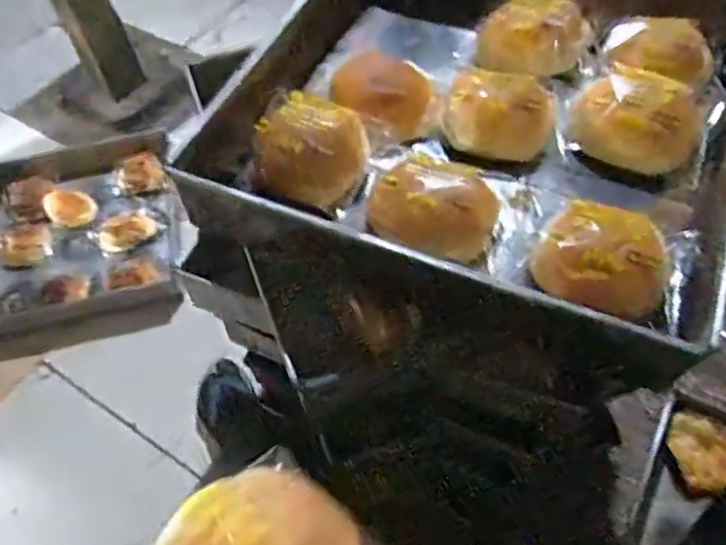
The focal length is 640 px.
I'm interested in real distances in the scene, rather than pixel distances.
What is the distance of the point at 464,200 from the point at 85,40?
46.73 inches

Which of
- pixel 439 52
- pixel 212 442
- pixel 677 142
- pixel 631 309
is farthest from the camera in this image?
pixel 212 442

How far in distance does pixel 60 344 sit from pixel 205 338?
0.305m

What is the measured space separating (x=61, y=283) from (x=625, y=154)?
1105 millimetres

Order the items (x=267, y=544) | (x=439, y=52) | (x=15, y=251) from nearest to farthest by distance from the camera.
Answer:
(x=267, y=544) → (x=439, y=52) → (x=15, y=251)

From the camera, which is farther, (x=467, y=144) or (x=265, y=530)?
(x=467, y=144)

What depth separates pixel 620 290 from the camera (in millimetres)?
457

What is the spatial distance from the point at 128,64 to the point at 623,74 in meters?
1.176

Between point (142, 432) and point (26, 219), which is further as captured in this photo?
point (26, 219)

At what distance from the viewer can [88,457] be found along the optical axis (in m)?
1.092

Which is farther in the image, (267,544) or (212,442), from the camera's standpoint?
(212,442)

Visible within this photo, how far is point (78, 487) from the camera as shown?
1077 millimetres

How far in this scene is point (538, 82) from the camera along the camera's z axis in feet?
1.961

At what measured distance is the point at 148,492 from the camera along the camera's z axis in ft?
3.524

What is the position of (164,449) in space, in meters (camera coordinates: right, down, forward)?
(-0.331, 0.294, 1.063)

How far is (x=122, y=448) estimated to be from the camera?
3.610 feet

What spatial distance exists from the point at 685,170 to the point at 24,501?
108.5cm

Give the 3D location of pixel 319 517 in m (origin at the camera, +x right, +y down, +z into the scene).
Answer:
(-0.024, 0.134, 0.348)

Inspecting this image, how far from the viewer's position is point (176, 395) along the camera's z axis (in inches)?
43.05

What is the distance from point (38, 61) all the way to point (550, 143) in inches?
69.74

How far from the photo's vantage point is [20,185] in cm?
137.5

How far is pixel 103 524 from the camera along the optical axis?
3.455ft

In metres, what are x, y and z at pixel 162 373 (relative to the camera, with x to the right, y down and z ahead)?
(-0.351, 0.177, 1.117)
